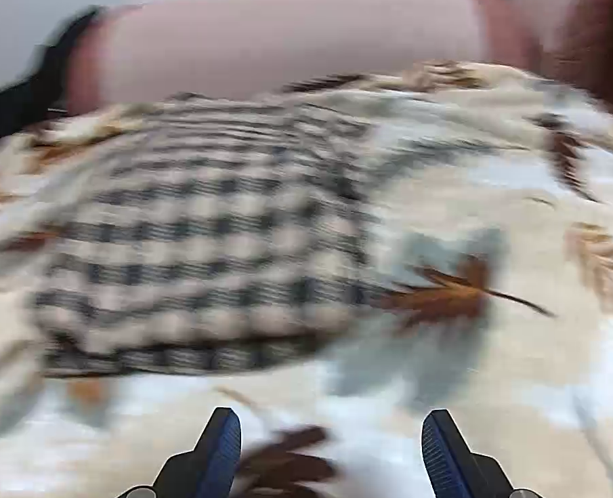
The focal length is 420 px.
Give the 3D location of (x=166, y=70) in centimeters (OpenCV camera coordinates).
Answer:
(-22.0, -28.7, 59.1)

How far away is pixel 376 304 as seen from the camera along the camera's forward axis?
9.49 inches

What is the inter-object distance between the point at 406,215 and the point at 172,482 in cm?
27.3

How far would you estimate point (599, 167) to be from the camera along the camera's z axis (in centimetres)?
36.8

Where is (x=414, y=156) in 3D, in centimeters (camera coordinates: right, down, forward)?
(10.4, -9.2, 39.1)

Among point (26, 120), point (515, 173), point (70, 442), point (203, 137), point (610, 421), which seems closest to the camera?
point (610, 421)

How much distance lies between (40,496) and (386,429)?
17.4 centimetres

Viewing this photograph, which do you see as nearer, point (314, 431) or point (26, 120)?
point (314, 431)

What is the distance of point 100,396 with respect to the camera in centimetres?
19.9

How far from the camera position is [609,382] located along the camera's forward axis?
0.541ft

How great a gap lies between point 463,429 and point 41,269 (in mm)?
335

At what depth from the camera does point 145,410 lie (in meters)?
0.191

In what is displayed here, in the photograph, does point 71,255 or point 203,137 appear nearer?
point 71,255

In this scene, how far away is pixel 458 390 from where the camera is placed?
0.181 meters

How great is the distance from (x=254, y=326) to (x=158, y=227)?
93mm

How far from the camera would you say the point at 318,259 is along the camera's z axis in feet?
0.660

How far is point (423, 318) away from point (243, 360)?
10.2 centimetres

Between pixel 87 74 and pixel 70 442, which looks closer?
pixel 70 442

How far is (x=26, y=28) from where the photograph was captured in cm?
73.7

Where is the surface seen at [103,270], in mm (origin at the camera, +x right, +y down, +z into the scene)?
(-118, 9, 221)

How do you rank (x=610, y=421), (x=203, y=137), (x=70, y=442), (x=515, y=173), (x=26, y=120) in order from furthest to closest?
(x=26, y=120), (x=515, y=173), (x=203, y=137), (x=70, y=442), (x=610, y=421)

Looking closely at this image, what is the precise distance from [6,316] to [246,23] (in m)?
0.532

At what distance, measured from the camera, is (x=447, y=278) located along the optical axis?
25.0cm
